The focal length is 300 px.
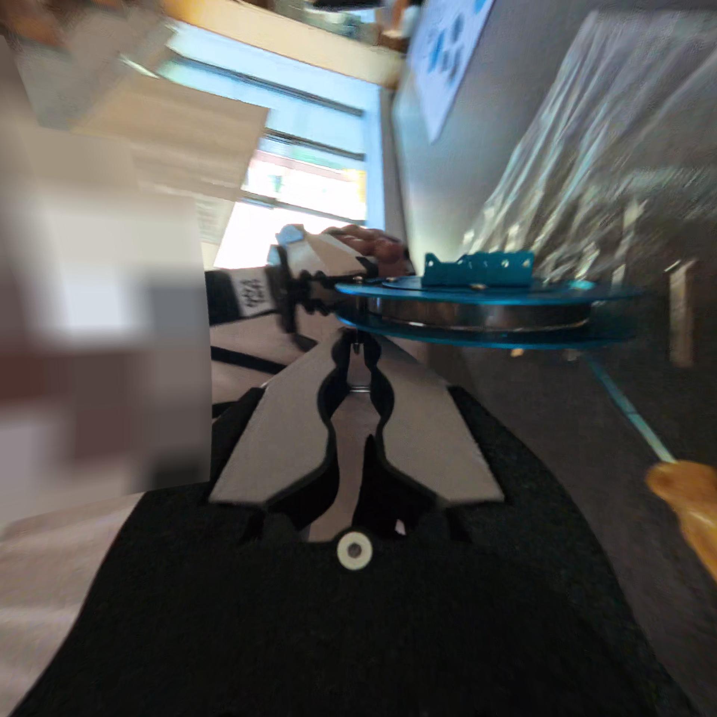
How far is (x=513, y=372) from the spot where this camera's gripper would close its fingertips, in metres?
0.103

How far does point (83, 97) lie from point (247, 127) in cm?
126.0

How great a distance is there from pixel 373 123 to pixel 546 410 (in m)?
4.620

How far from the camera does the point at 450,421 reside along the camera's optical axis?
8.2 centimetres

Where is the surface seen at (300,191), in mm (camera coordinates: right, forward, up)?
(-594, 3057, 1702)

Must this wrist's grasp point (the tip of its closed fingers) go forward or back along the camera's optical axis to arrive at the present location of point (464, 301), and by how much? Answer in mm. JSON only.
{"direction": "back", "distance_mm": 57}

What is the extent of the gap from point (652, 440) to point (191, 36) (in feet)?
18.352

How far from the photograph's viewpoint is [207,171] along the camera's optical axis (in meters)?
2.414

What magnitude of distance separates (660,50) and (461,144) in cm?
18.8

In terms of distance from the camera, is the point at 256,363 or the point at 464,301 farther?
the point at 256,363

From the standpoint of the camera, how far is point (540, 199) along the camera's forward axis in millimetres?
180

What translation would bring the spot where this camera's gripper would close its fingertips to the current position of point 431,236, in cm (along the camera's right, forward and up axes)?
(8.2, 18.0, 11.9)

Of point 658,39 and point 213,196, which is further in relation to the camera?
point 213,196

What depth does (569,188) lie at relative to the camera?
0.161 m

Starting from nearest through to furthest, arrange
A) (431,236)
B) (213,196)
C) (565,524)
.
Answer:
(565,524), (431,236), (213,196)

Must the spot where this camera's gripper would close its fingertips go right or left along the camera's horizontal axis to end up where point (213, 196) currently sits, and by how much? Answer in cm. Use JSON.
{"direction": "left", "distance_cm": 110.6}

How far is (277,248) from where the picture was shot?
0.743 ft

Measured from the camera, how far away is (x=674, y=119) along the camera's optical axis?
117mm

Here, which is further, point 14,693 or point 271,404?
point 14,693

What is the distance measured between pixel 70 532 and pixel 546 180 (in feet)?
1.288

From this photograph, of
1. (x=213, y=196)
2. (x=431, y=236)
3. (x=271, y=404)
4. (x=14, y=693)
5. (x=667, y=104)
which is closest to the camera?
(x=271, y=404)

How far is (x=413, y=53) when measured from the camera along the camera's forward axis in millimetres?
485

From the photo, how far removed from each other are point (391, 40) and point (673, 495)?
580.3 cm

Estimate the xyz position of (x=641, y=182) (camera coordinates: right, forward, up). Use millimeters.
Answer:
(119, 126, 74)

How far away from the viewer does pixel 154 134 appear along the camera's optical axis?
8.105ft

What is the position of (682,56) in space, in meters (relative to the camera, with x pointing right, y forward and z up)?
(0.125, 0.116, 0.117)

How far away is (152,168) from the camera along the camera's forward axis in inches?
89.50
